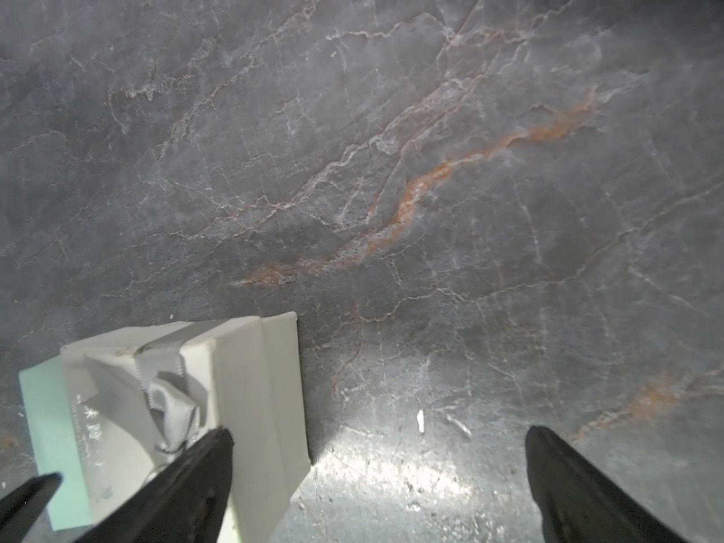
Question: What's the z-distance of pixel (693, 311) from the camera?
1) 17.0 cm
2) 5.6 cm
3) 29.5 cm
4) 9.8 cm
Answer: 4

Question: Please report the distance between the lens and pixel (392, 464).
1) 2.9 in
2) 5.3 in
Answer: 2

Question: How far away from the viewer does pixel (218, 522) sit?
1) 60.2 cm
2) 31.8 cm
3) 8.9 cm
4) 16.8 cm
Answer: 3

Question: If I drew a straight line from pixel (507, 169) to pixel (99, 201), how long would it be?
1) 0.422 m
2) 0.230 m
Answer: 2

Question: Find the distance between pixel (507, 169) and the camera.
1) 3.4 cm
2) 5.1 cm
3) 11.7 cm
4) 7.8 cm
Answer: 3

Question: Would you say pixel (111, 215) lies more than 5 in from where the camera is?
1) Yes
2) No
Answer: 1

